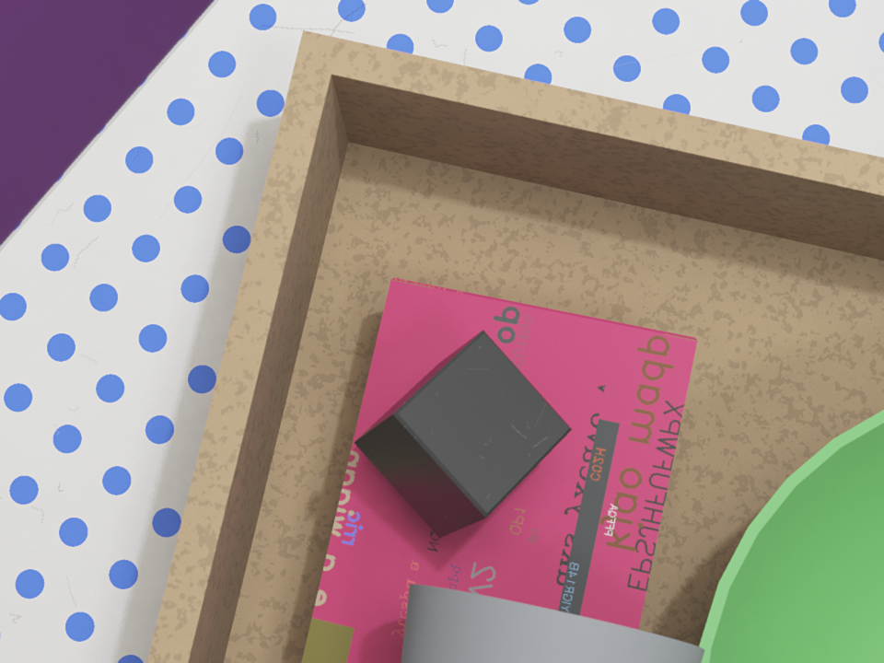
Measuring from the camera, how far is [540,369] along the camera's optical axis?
1.287 ft

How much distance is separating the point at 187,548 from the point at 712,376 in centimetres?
17.8

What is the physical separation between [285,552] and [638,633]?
153mm

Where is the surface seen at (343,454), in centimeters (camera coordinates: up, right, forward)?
(-3.9, -3.1, 43.4)

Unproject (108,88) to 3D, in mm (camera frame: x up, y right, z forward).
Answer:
(238, -328, 1339)

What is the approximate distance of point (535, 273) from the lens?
44.2 cm

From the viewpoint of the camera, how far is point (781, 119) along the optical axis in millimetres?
451

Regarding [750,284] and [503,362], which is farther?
[750,284]

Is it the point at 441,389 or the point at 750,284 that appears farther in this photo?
the point at 750,284

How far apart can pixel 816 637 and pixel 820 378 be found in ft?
0.28

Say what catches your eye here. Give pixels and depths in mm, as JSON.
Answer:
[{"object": "cube", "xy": [463, 436], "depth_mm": 347}]

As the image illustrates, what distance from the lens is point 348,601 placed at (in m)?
0.39

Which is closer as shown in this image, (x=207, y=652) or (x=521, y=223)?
(x=207, y=652)

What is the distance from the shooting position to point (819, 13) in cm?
45.6

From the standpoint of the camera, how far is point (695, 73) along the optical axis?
0.45 metres

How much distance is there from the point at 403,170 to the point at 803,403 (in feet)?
0.49

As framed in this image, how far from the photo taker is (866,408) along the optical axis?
437 mm

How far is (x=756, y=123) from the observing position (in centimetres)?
45.1
